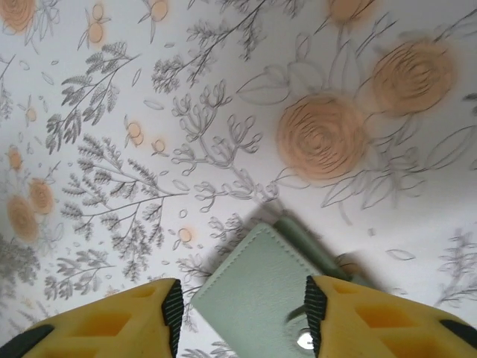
Lining my fingers up with the card holder near 257,294 takes a sideways move of 0.3 inches right.
Measured along the approach axis, the fingertips are short of the card holder near 257,294 by 1.5 inches.
Relative to where the jaws point in the wrist view, the card holder near 257,294 is 1.6 inches down.
